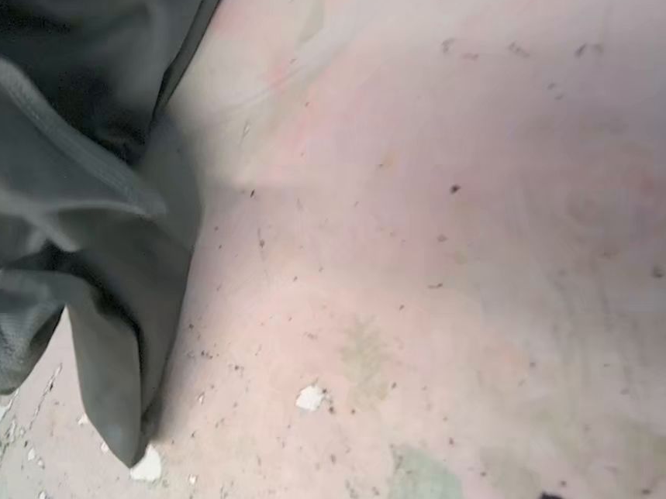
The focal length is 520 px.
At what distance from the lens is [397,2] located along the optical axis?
0.26 m

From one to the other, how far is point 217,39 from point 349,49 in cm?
8.9

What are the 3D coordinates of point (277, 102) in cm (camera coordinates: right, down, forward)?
(-3.1, -7.3, 27.4)

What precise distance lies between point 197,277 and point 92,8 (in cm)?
14.7

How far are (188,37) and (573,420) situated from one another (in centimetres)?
26.5

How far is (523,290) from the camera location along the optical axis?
209mm

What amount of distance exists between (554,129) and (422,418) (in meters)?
0.12

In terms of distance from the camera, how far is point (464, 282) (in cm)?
21.8

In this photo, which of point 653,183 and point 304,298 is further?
point 304,298

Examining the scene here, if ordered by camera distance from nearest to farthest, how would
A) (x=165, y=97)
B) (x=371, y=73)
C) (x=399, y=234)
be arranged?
(x=399, y=234), (x=371, y=73), (x=165, y=97)

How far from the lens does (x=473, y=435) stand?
0.680ft

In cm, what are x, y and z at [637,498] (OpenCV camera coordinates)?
(9.6, 7.4, 18.5)

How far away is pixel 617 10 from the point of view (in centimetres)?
21.4

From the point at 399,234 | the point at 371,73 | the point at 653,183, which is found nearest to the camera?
the point at 653,183

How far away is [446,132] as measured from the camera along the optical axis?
0.765 feet

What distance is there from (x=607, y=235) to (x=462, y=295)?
0.05m

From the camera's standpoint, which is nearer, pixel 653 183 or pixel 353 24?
pixel 653 183

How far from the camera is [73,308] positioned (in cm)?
23.5

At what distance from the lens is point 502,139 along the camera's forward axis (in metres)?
0.22

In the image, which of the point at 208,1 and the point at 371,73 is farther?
the point at 208,1

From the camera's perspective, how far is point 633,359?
0.19 metres

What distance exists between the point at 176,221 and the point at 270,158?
0.216 feet

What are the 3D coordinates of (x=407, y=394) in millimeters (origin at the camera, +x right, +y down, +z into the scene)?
(28, 55, 219)
